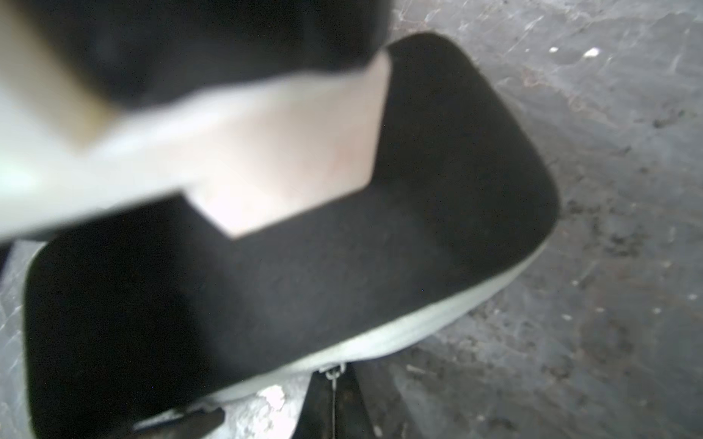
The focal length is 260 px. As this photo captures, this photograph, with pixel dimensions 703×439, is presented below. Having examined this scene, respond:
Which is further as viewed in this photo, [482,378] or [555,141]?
[555,141]

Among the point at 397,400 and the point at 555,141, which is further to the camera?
the point at 555,141

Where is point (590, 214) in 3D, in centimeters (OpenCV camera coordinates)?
(9.9, -0.2, 11.1)

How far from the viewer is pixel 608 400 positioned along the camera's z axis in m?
0.092

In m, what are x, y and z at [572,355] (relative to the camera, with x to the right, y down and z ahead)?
(0.080, 0.046, 0.097)

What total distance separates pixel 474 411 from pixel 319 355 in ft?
0.240

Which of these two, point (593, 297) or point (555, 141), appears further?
point (555, 141)

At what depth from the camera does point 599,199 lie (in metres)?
0.112

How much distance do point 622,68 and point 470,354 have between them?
0.476 ft

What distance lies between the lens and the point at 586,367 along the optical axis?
3.78 inches

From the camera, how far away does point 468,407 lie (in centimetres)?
9.7

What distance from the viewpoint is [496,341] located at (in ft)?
0.334

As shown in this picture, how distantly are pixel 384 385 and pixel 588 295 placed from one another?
8.5 cm

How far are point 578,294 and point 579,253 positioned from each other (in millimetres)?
16

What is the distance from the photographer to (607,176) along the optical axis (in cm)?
11.5

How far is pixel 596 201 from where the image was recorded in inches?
4.42

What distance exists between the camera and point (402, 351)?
0.105 metres

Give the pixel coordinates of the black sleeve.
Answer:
(302,274)
